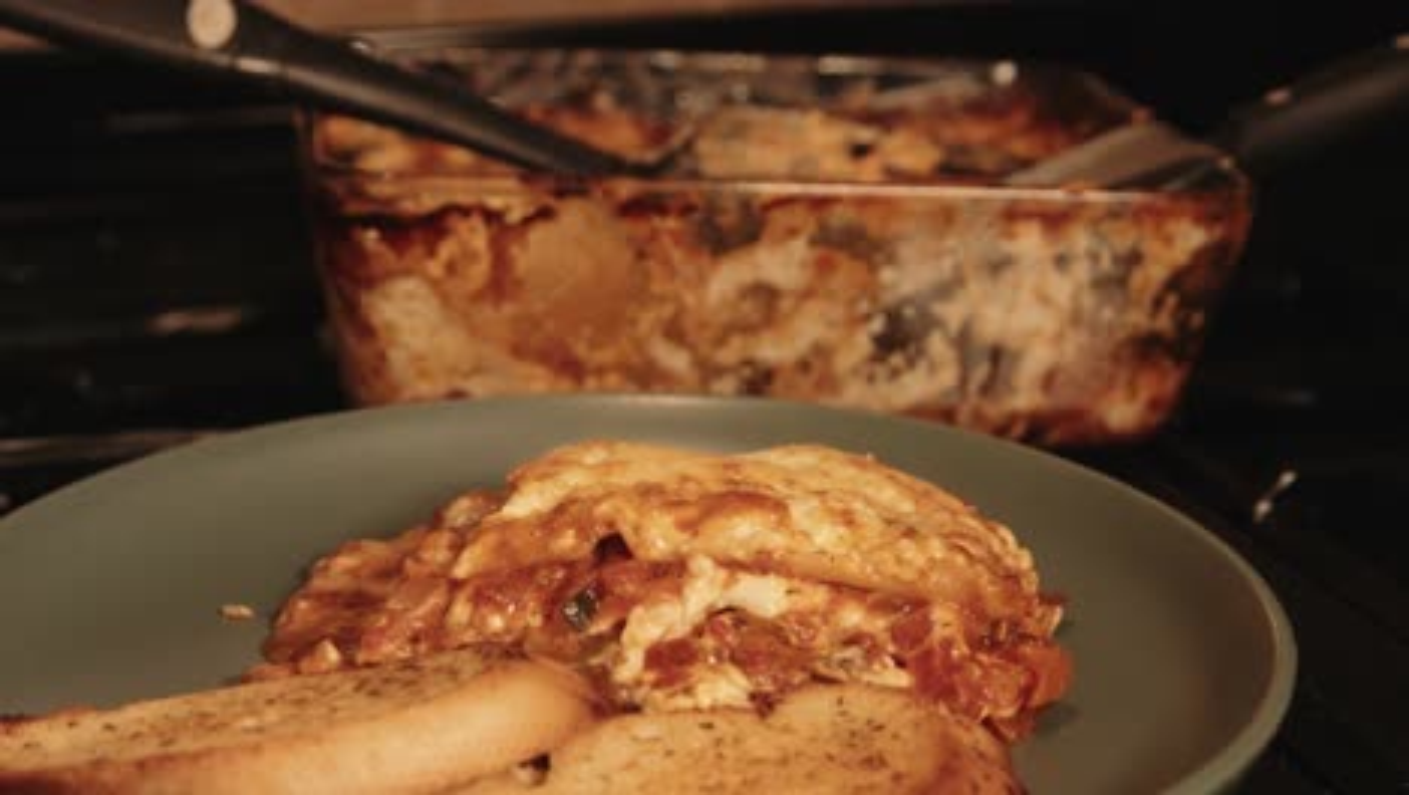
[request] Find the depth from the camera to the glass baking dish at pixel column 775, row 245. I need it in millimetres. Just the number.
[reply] 730
